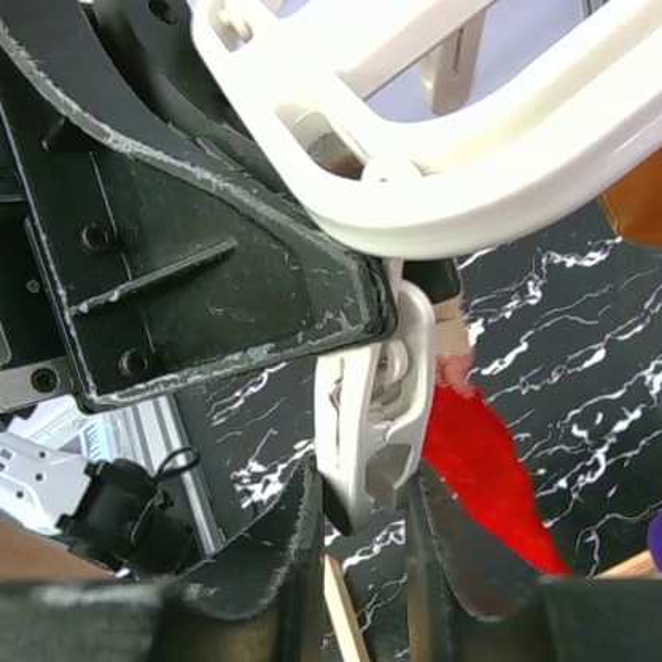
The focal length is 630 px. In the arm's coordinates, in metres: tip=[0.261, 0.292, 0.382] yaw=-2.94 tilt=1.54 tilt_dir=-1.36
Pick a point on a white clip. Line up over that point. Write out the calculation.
White clip: at (374, 389)
Spot straight below the gripper: (368, 469)
Offset right in the picture ≈ 0.016 m
Offset up in the picture ≈ -0.007 m (as if seen from straight overhead; perspective puts the point's pixel above the landing spot)
Picture right, in the arm's axes = (cos(yaw), sin(yaw)) = (cos(-2.94), sin(-2.94)) = (-0.980, -0.200)
Picture up, in the arm's axes = (-sin(yaw), cos(yaw)) = (0.200, -0.980)
Move = offset right · picture right + offset up · picture up = 0.016 · (-0.980, -0.200) + (-0.007) · (0.200, -0.980) = (-0.017, 0.004) m
Goal = tip + move = (0.261, 0.292) + (-0.017, 0.004) = (0.244, 0.296) m
Length of the move = √((-0.017)² + 0.004²) = 0.017 m
Lined up already (within 0.02 m)? 0.017 < 0.02, so yes
